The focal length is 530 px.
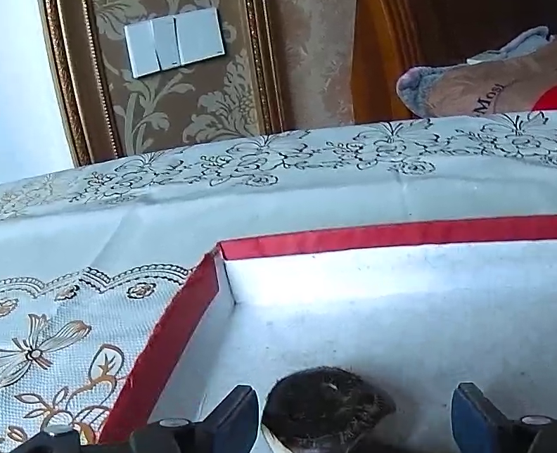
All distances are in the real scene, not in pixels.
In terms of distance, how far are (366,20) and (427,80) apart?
0.186 m

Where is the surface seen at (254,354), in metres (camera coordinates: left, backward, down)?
(0.011, -0.222, 0.055)

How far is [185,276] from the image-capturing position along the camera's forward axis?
0.302m

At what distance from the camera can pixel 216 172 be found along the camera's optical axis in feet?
1.509

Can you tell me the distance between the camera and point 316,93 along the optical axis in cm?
112.5

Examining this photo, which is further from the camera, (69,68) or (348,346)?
(69,68)

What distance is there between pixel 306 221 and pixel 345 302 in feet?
0.343

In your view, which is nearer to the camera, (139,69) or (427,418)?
(427,418)

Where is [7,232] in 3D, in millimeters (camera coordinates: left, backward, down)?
(242, -424, 1)

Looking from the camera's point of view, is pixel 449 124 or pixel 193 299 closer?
pixel 193 299

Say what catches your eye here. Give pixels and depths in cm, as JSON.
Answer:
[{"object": "patterned tablecloth", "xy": [8, 351], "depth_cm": 26.1}]

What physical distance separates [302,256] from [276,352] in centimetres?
4.7

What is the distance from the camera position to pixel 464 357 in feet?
0.646

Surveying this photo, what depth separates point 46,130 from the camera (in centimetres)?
78.0

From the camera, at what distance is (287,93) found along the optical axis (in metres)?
1.080

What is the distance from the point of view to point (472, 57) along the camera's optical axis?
47.47 inches

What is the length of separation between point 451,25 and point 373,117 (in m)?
0.311

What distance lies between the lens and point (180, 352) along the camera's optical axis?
0.203 m
